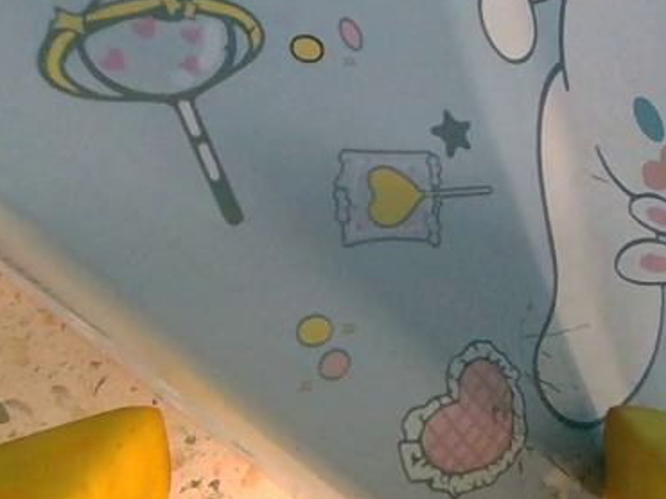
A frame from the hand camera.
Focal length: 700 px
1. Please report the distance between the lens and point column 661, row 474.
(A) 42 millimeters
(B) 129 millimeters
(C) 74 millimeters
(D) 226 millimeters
C
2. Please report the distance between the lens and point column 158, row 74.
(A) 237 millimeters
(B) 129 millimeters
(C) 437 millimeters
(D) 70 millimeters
D
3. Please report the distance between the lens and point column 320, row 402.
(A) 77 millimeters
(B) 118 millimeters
A
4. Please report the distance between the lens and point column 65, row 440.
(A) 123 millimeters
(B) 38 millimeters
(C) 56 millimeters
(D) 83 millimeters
D
